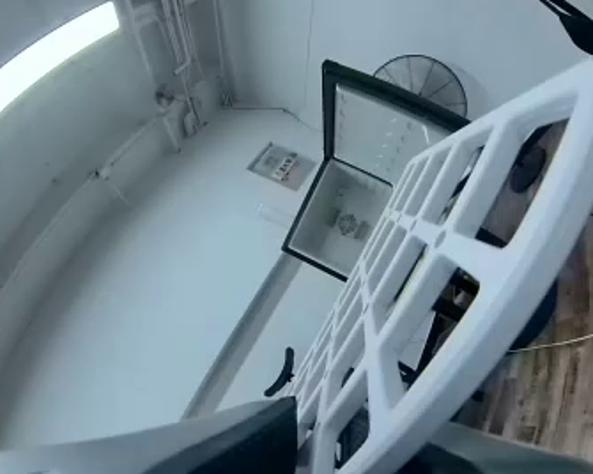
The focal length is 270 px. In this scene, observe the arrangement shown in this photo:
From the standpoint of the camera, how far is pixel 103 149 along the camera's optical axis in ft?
6.268

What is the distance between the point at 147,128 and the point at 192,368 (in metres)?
1.976

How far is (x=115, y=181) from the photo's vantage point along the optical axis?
2.114 m

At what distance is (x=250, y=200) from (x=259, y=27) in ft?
5.161

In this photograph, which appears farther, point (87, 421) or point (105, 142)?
point (105, 142)

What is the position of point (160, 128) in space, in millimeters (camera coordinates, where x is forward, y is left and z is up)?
(2309, 1255, 1019)

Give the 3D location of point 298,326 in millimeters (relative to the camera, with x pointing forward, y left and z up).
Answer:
(1914, -8, -664)

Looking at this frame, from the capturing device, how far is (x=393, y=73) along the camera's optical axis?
6.426ft

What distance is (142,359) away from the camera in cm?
168.4

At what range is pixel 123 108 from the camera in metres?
1.902

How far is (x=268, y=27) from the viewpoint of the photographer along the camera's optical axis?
2.081 meters

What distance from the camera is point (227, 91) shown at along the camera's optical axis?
2826 millimetres

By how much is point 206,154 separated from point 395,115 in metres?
2.307

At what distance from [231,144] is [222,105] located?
67.7 cm

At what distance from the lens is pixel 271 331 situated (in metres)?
1.892

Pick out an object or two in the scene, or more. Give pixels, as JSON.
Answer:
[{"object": "shelf", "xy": [478, 252]}]

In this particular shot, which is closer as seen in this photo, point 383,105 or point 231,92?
point 383,105

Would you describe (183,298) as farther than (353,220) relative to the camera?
Yes
